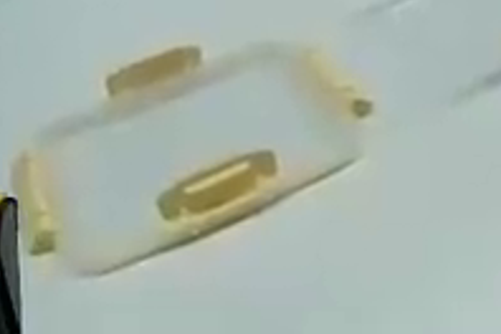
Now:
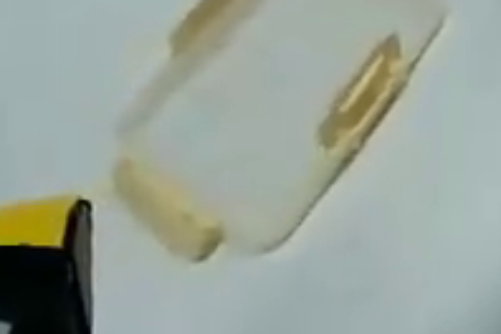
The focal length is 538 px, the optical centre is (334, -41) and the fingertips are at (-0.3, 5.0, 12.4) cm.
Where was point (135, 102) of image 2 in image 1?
[64, 120]
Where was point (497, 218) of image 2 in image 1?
out of view
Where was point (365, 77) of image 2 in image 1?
[222, 174]
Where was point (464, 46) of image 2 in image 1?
[350, 192]
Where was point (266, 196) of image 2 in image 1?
[108, 234]
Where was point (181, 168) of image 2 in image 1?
[60, 182]
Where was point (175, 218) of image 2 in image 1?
[31, 212]
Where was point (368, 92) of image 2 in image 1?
[221, 188]
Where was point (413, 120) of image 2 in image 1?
[270, 230]
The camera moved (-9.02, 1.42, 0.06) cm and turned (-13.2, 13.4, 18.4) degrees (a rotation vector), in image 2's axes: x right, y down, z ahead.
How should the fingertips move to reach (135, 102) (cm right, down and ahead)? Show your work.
Match in image 1: (64, 120)
Lens distortion: too large to triangulate
Estimated depth ≈ 26.9 cm
Right of the camera ≈ -10.7 cm
Down from the camera ≈ 7.7 cm
From the fingertips = (right, down, depth) − fingertips = (-10.7, 7.7, 26.9) − (-0.3, 5.0, 12.4) = (-10.4, 2.7, 14.5) cm
Would the fingertips close on that exact spot? no
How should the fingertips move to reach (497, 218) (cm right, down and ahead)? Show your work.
Match in image 1: out of view, so can't triangulate
Estimated depth ≈ 20.1 cm
Right of the camera ≈ 6.9 cm
Down from the camera ≈ 11.0 cm
From the fingertips = (right, down, depth) − fingertips = (6.9, 11.0, 20.1) − (-0.3, 5.0, 12.4) = (7.2, 6.0, 7.7) cm
Would the fingertips close on that exact spot? no
